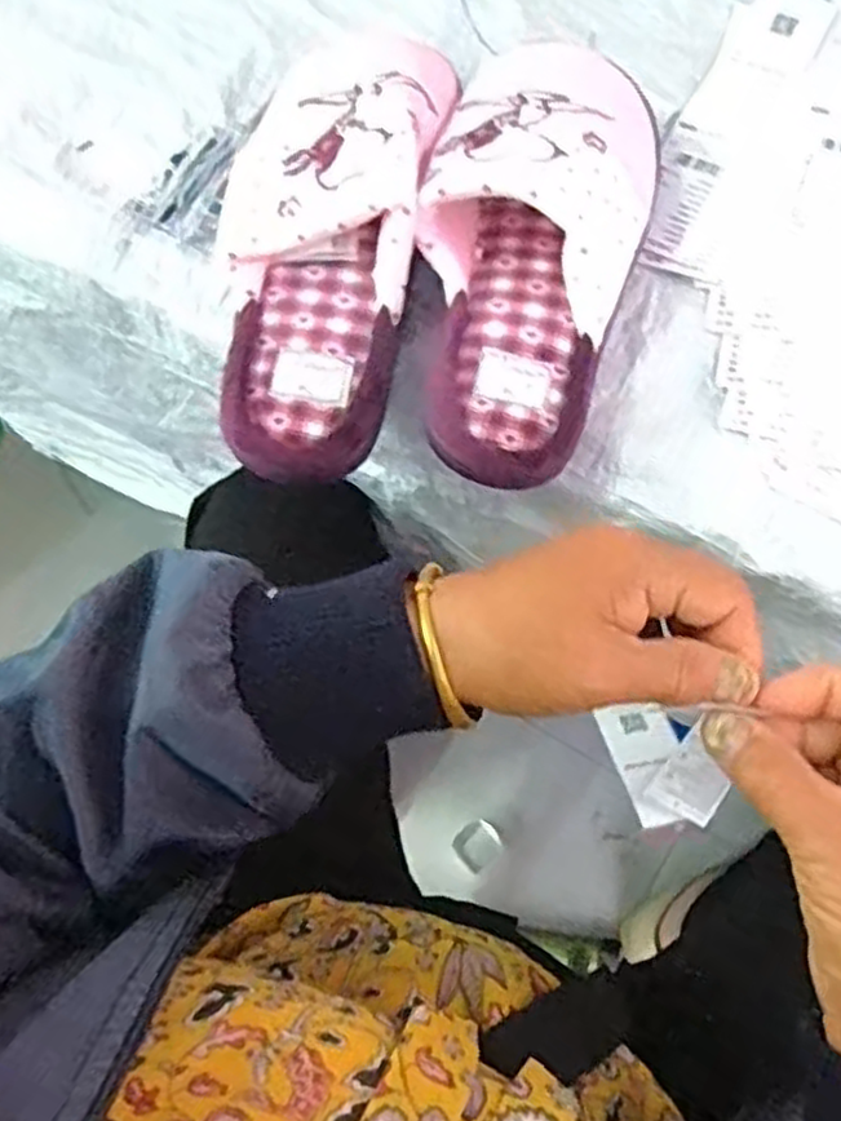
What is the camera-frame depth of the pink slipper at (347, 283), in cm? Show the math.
Opposite edges: (368, 33), (268, 479)
Physical size across the line of sight ~ 21.9 cm
Size in pixels = sqrt((368 - 268)**2 + (479 - 33)**2) = 457 px
Focal length ~ 880 px
Depth = focal length * physical size / size in pixels = 880 * 21.9 / 457 = 42.2 cm
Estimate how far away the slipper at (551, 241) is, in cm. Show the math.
Opposite edges: (588, 48), (453, 470)
Physical size across the line of sight ~ 21.0 cm
Size in pixels = sqrt((588 - 453)**2 + (470 - 48)**2) = 443 px
Depth = focal length * physical size / size in pixels = 880 * 21.0 / 443 = 41.7 cm
